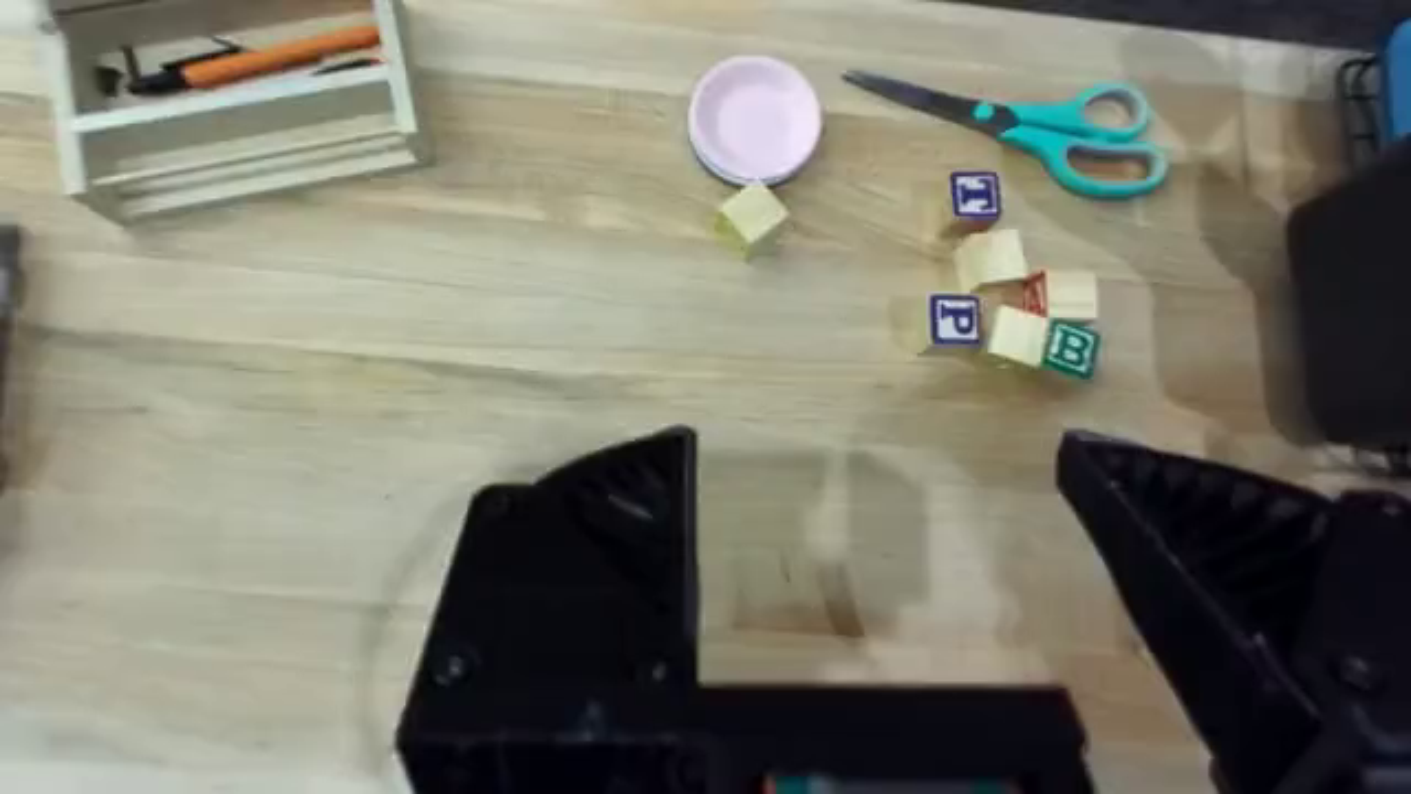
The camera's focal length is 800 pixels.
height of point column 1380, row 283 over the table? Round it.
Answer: 4 inches.
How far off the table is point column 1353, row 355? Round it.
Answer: 3 inches.
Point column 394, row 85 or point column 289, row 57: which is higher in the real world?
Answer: Point column 394, row 85.
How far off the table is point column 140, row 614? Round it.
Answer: 0 inches.
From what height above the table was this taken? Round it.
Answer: 18 inches.
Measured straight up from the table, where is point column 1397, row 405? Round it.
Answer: 4 inches.
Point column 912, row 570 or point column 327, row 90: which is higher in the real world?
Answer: Point column 327, row 90.
